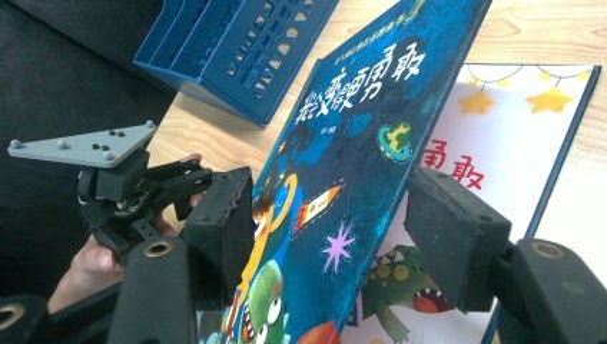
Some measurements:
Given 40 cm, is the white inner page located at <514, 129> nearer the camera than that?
yes
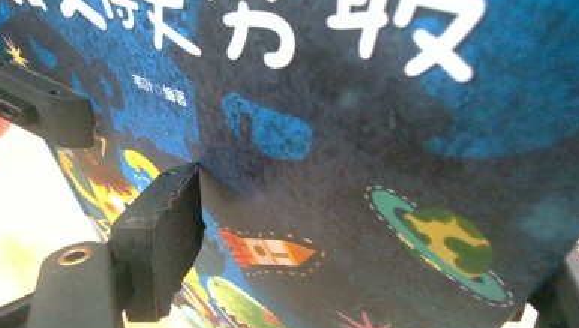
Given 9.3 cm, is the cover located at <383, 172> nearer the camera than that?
yes
